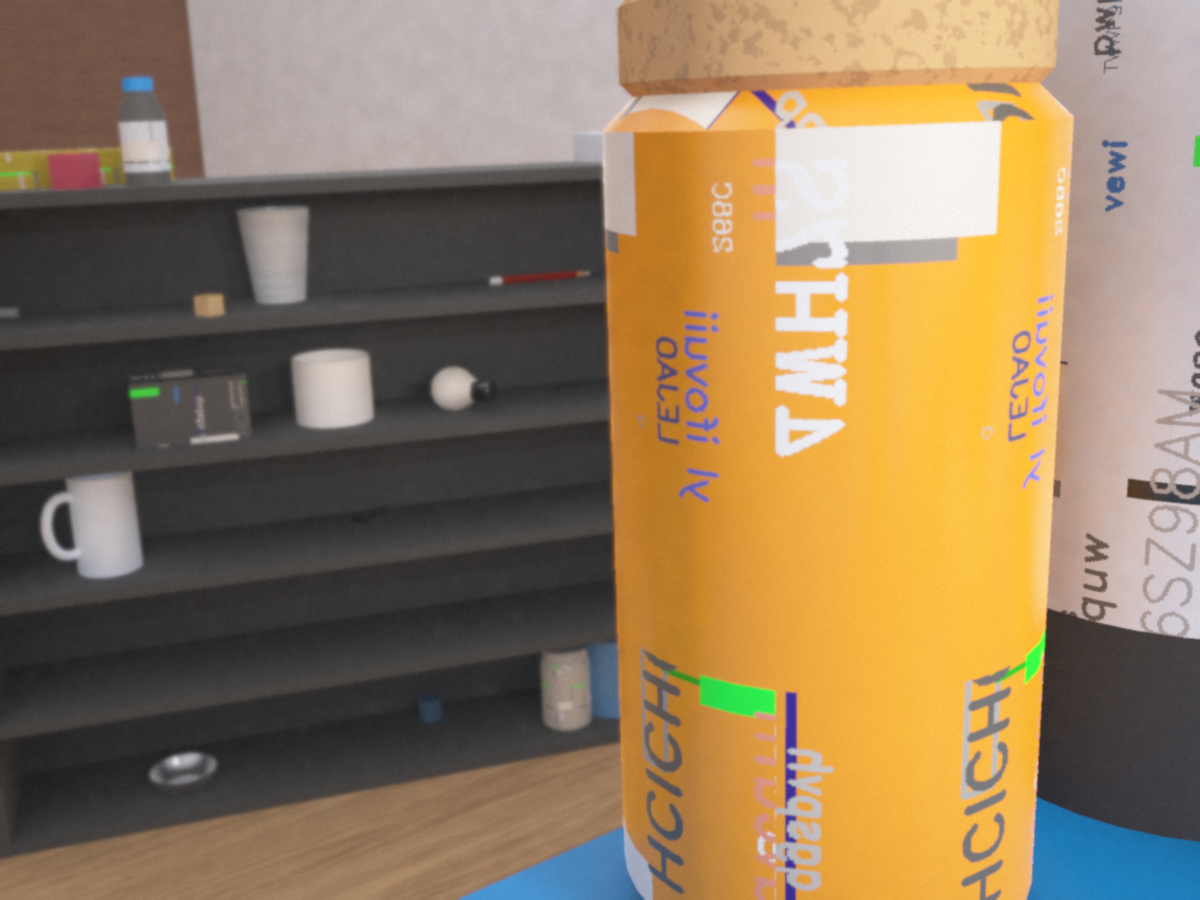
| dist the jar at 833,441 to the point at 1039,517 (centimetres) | 4.0 |
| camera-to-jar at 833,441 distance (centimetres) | 18.0 |
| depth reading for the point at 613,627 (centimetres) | 168.6 |
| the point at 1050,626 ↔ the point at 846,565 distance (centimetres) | 8.6 |
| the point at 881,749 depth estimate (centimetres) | 19.1 |
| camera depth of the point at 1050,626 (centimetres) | 25.1 |
